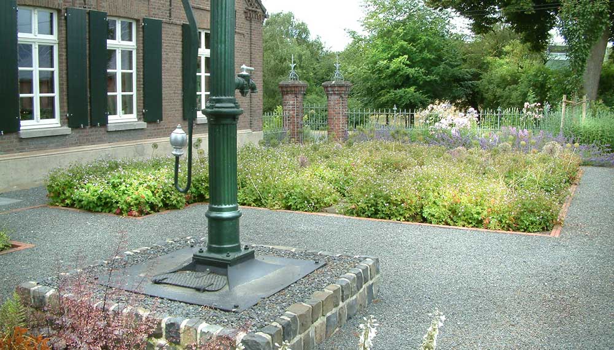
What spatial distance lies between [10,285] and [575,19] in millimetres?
22599

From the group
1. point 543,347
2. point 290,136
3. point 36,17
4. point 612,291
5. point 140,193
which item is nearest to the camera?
point 543,347

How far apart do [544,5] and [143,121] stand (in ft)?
64.8

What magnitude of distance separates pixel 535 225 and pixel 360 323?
4166 mm

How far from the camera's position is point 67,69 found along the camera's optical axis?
1180cm

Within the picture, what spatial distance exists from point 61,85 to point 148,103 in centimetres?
247

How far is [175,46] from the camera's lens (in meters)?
15.0

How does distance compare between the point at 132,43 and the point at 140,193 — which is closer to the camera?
the point at 140,193

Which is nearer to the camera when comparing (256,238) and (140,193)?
(256,238)

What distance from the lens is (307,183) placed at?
9469 mm

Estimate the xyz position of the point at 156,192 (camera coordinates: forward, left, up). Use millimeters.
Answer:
(8883, 2182, -253)

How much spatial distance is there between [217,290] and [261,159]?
23.8 ft

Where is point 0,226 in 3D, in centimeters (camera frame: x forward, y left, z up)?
(776, 388, -66)

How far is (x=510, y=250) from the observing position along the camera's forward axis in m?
6.85

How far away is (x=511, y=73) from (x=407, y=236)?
28.9 m

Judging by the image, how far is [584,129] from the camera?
1773 cm

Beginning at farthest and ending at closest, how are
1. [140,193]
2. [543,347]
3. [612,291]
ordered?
[140,193]
[612,291]
[543,347]

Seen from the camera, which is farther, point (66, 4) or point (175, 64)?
point (175, 64)

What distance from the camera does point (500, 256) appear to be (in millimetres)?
6578

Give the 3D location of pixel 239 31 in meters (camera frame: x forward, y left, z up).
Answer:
(17.23, 1.91, 4.04)

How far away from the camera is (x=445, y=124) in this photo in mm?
17453

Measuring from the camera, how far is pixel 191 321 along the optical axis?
3.72m

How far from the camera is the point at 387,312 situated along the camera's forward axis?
16.0 feet
